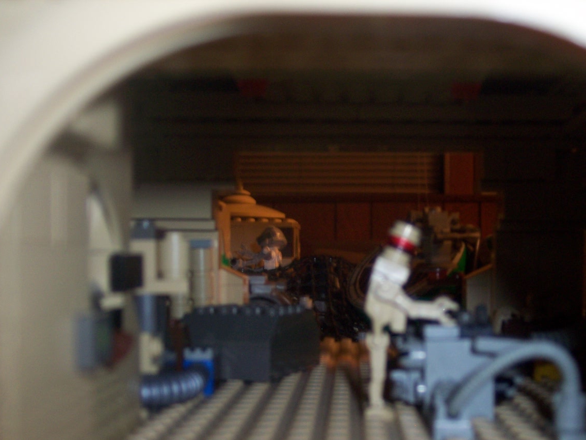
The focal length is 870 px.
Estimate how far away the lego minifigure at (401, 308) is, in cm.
21.0
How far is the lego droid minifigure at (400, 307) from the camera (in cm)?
21.0
